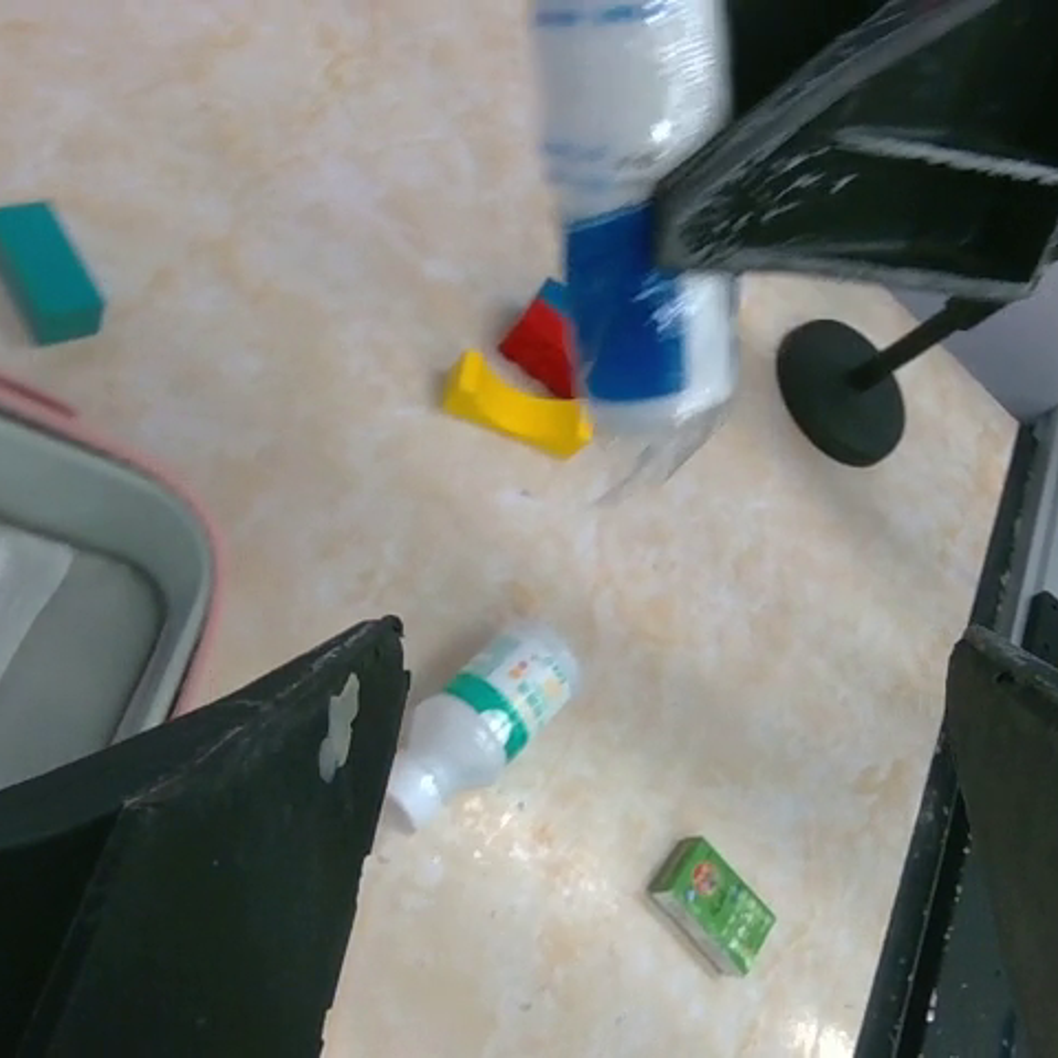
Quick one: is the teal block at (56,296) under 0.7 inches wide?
No.
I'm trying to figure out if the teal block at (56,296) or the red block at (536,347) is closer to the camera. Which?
The teal block.
